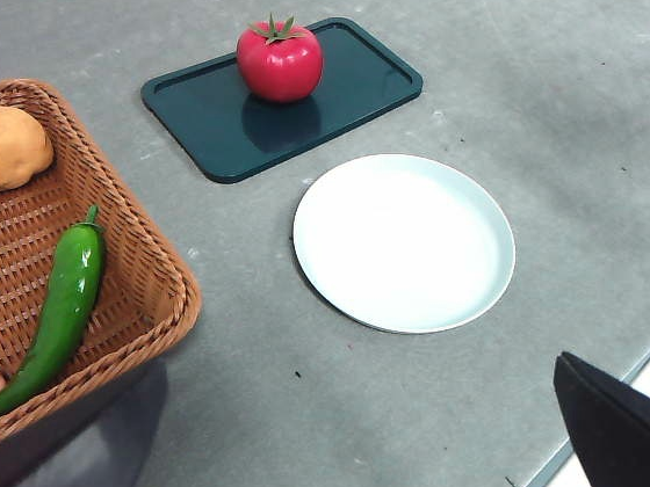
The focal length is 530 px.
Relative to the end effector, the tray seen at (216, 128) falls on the left.
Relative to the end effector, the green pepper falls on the left.
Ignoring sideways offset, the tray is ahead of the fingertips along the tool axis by 16.4 in.
